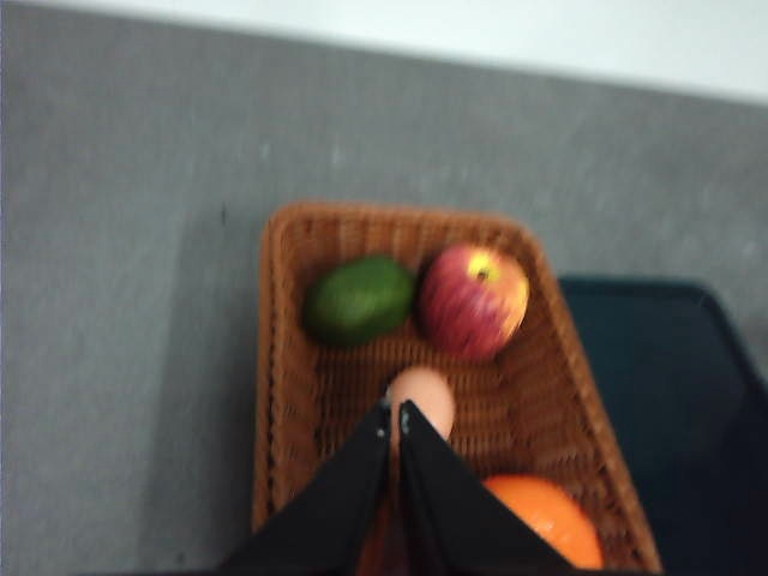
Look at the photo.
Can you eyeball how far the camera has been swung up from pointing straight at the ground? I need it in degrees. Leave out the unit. 38
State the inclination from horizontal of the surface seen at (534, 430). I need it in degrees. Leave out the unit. 64
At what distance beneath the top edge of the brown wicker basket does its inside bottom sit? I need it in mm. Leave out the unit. 54
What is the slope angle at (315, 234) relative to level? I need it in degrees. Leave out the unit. 64
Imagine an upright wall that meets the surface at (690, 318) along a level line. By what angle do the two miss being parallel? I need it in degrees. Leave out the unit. 90
